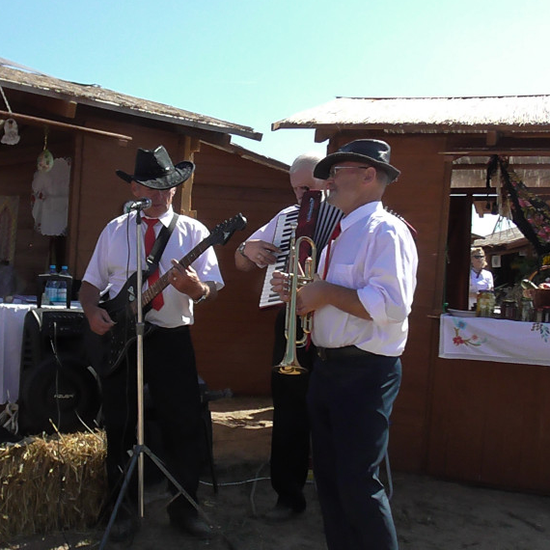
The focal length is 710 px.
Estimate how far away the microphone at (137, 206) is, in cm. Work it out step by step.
Opposite edges: (123, 208), (151, 202)
True span across the line of sight ≈ 15.7 cm
Apparent span = √((151 − 123)² + (208 − 202)²) = 29 px
Depth = focal length × true span / apparent span = 710 × 15.7 / 29 = 384.4 cm
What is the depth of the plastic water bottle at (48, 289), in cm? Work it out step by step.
Opposite edges: (51, 264), (48, 304)
True span across the line of sight ≈ 29.2 cm
Apparent span = √((51 − 48)² + (304 − 264)²) = 40 px
Depth = focal length × true span / apparent span = 710 × 29.2 / 40 = 518.3 cm
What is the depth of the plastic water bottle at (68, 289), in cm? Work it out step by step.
Opposite edges: (61, 266), (70, 303)
True span across the line of sight ≈ 27.9 cm
Apparent span = √((70 − 61)² + (303 − 266)²) = 38 px
Depth = focal length × true span / apparent span = 710 × 27.9 / 38 = 521.3 cm
